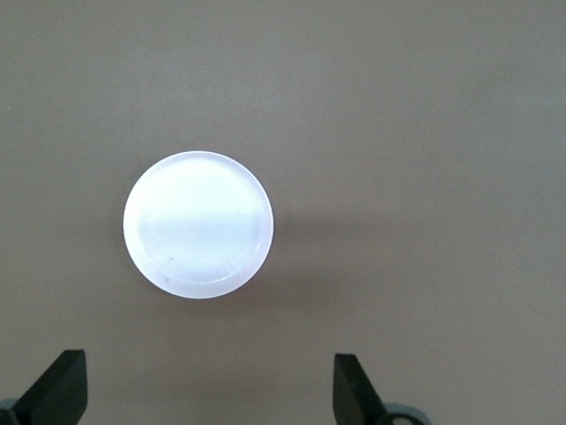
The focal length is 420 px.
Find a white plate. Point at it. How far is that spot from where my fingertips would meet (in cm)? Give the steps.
Where the fingertips would meet: pixel (213, 363), depth ≈ 16.4 cm
White plate: pixel (199, 213), depth ≈ 53.3 cm
Ahead = object depth - fingertip depth = 53.3 - 16.4 = 36.9 cm
Right of the fingertips ≈ -4.3 cm
Down from the fingertips ≈ -5.4 cm
Total distance = √(ahead² + right² + down²) = √(36.9² + (-4.3)² + (-5.4)²) = 37.5 cm
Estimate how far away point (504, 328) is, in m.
0.566
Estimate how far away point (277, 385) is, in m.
0.566
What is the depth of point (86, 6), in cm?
50.3
